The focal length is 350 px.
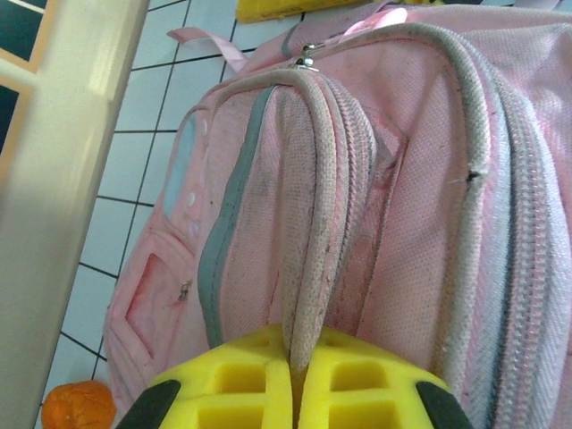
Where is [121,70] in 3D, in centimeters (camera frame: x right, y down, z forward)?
(-25.9, -23.2, 55.6)

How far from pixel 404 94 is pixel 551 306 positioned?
0.06 metres

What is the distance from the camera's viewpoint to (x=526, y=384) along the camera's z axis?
0.07 metres

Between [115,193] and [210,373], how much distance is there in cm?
48.5

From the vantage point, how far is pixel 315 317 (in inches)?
2.93

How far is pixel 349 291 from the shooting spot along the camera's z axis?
9.2 cm

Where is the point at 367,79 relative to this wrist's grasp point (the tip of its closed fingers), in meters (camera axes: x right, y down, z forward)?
(0.025, -0.077, 0.016)

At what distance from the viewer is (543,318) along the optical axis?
0.243ft

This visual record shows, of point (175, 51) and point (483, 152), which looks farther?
point (175, 51)

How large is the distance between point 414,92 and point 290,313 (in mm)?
68

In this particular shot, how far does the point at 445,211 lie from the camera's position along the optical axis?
0.08 m

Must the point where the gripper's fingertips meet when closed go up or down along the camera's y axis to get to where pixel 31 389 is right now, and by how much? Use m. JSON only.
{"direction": "down", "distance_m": 0.214}

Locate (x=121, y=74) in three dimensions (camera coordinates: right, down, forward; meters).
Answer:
(-0.258, -0.224, 0.553)

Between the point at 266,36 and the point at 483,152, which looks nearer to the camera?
the point at 483,152

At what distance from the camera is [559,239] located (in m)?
0.08

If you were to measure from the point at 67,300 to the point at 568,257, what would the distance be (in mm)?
589

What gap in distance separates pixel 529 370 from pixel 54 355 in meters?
0.59

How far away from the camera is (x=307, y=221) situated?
0.260 ft

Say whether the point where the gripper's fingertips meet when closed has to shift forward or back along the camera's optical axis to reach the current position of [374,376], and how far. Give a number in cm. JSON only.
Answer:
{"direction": "back", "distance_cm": 2.4}

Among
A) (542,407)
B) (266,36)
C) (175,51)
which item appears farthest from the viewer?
(175,51)

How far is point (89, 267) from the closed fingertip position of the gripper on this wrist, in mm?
486

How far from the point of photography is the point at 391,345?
0.270 feet

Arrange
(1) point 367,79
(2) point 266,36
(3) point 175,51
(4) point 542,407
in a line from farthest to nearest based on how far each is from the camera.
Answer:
(3) point 175,51
(2) point 266,36
(1) point 367,79
(4) point 542,407

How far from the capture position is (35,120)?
475mm

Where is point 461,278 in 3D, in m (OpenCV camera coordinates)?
(0.038, 0.013, 0.076)

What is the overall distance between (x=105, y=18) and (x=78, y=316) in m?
0.44

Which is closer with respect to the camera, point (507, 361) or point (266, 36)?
point (507, 361)
